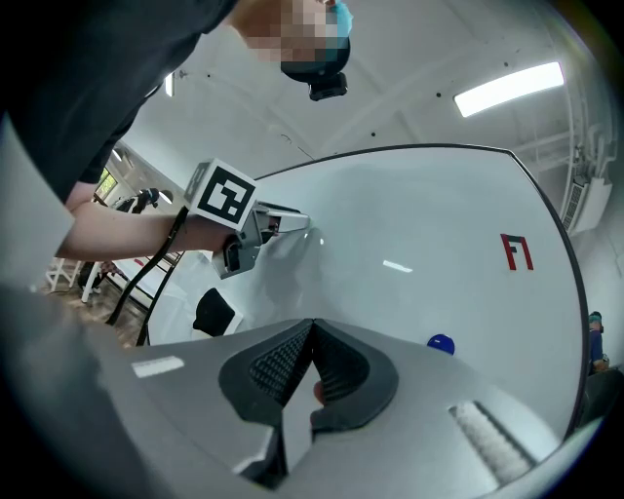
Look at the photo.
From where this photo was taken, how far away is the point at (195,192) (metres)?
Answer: 0.129
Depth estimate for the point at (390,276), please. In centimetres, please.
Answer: 17.2
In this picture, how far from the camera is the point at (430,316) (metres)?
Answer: 0.126
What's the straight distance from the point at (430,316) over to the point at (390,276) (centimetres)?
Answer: 6.6
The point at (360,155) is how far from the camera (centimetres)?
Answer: 38.9
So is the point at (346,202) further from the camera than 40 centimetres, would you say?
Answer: No
